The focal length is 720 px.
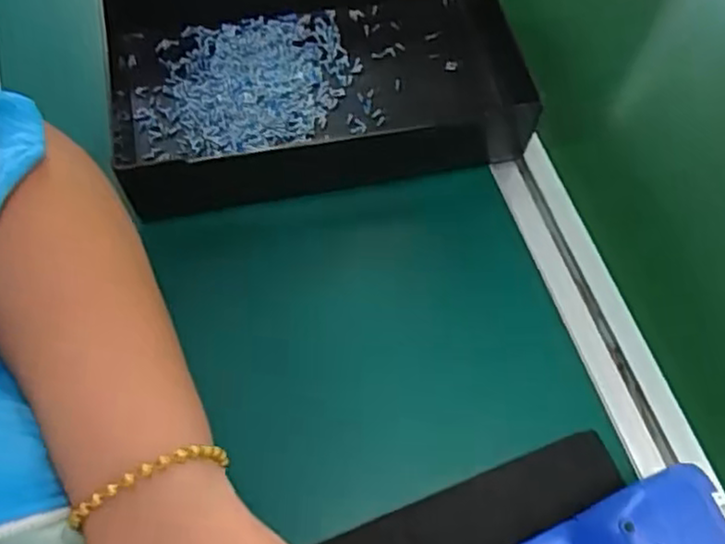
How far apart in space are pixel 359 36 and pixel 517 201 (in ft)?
0.545

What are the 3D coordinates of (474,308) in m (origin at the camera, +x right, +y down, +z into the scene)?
(0.075, 0.025, 0.476)

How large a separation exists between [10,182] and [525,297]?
29.7cm

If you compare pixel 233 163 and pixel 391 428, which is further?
pixel 391 428

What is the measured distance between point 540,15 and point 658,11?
0.162m

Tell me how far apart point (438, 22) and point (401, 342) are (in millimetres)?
231

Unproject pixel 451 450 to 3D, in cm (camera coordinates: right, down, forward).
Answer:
(6.3, 12.7, 50.9)

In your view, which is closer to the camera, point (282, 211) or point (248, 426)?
point (282, 211)

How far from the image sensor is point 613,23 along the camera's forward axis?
3.365 feet

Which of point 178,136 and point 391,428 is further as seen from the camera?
point 391,428

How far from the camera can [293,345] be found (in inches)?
19.96

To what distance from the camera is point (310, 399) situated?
1.703ft

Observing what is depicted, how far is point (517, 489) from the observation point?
14.64 inches

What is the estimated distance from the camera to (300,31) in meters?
0.509

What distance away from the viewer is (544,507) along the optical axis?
37.1 cm

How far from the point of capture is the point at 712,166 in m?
1.075

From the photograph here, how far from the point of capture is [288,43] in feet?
1.659

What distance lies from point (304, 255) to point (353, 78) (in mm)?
128

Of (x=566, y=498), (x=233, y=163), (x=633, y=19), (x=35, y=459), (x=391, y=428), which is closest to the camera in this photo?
(x=35, y=459)

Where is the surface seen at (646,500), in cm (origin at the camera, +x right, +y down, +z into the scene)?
(12.8, 10.3, 31.7)

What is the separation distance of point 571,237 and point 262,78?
0.761 feet

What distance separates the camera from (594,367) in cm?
41.8

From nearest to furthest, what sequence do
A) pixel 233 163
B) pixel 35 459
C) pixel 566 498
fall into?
pixel 35 459 → pixel 566 498 → pixel 233 163
